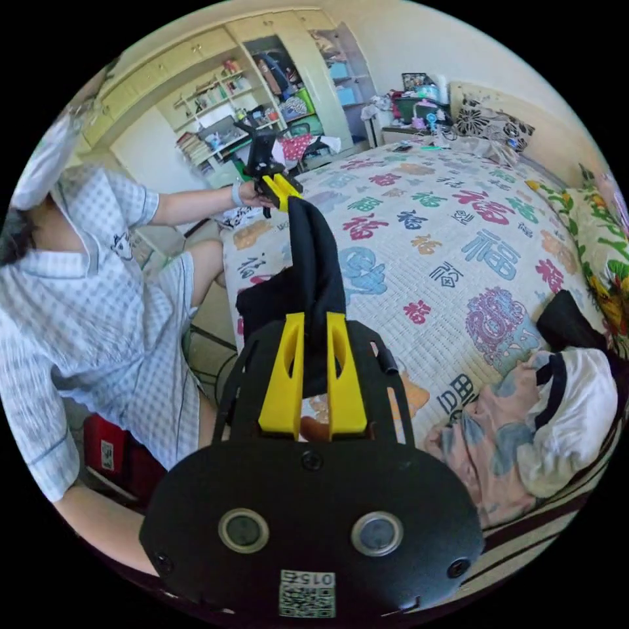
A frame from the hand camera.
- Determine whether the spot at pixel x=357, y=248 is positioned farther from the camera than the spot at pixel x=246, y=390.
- Yep
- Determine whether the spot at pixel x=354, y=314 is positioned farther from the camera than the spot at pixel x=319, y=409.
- Yep
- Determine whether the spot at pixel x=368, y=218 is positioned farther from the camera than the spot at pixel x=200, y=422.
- Yep
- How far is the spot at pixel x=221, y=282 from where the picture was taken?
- 25.9 inches
